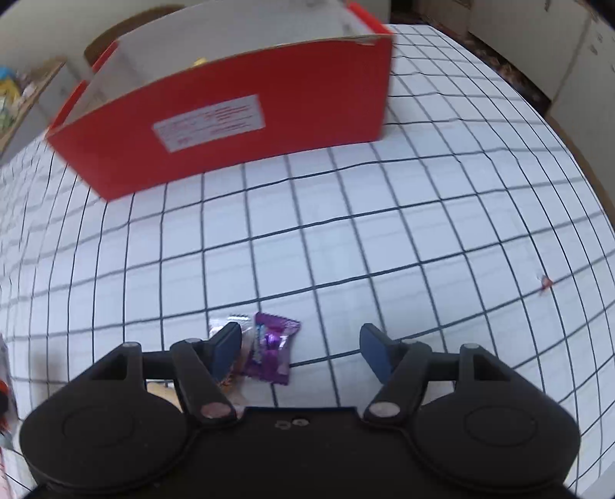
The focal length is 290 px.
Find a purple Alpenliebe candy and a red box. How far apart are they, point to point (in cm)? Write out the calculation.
Purple Alpenliebe candy: at (268, 362), depth ~ 16.7 cm
Red box: at (293, 75), depth ~ 15.7 cm
Offset in the image plane ~ 18.3 cm
Depth offset = 16.7 - 15.7 = 1.0 cm
Straight-line distance = sqrt(offset in the image plane**2 + depth offset**2) = sqrt(18.3**2 + 1.0**2) = 18.3 cm
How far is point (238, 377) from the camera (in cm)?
16.8
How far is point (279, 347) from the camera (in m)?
0.17
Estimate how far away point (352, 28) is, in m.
0.19
